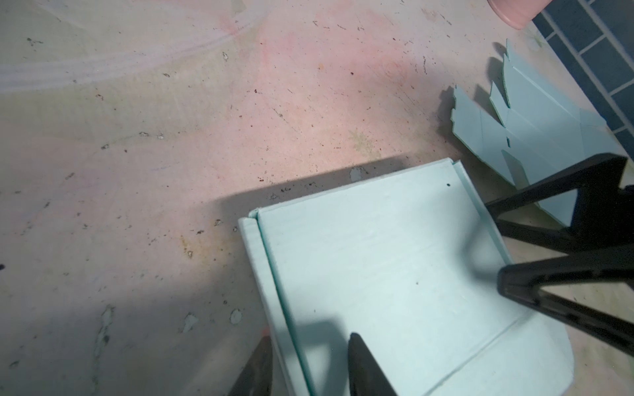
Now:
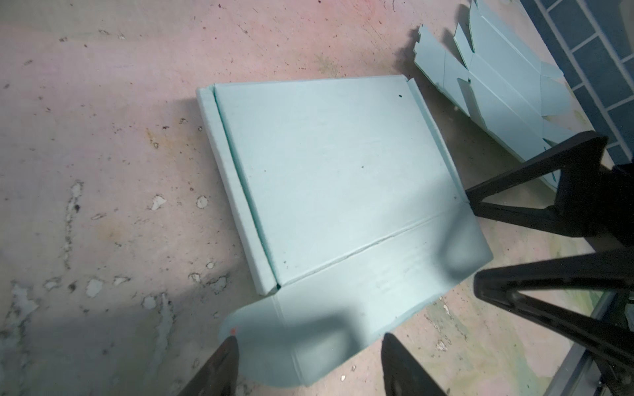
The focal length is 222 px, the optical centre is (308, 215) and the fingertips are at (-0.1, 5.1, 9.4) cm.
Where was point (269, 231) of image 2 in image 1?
[320, 389]
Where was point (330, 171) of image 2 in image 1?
[381, 295]
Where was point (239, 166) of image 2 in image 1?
[287, 311]
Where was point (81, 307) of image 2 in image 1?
out of view
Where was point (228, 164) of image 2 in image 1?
[275, 310]
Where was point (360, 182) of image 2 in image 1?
[415, 305]
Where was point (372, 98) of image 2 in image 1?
[420, 193]
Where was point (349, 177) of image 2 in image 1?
[403, 300]
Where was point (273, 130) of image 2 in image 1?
[320, 253]
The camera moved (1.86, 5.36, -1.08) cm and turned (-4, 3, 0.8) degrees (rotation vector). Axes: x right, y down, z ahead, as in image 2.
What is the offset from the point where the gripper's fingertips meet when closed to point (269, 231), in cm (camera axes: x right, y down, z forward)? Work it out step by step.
In image 1: (320, 389)
Lens distortion: small
Without the rotation = (320, 389) rotated by (4, -3, -0.8) degrees = (310, 365)
Disparity in y = 365 − 231 = 134 px
Pixels from centre = 365 − 215 = 150 px
Depth = (focal length × move down − pixels from centre × move ahead) ÷ disparity = (222 × 5.36 − 150 × (-1.08)) ÷ 134 = (1189.92 − (-162)) ÷ 134 = 1351.92 ÷ 134 = 10.1 cm
Right of the camera = (x − centre x) × depth ÷ focal length = (269 − 308) × 10.1 ÷ 222 = -1.8 cm
Down from the camera = (y − centre y) × depth ÷ focal length = (231 − 215) × 10.1 ÷ 222 = 0.7 cm
From the fingertips = (right, down, depth) − fingertips = (-1.8, 0.7, 10.1) − (-0.1, 5.1, 9.4) = (-1.7, -4.4, 0.7) cm
Between the fingers? no
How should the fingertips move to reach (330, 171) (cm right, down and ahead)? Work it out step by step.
In image 1: (381, 295)
Lens distortion: small
Without the rotation = (381, 295) rotated by (4, -3, -0.8) degrees = (368, 276)
Disparity in y = 276 − 171 = 105 px
Pixels from centre = 276 − 215 = 61 px
Depth = (focal length × move down − pixels from centre × move ahead) ÷ disparity = (222 × 5.36 − 61 × (-1.08)) ÷ 105 = (1189.92 − (-65.88)) ÷ 105 = 1255.8 ÷ 105 = 12.0 cm
Right of the camera ≈ 1.2 cm
Down from the camera ≈ -2.2 cm
From the fingertips = (right, down, depth) − fingertips = (1.2, -2.2, 12.0) − (-0.1, 5.1, 9.4) = (1.3, -7.3, 2.6) cm
Between the fingers? no
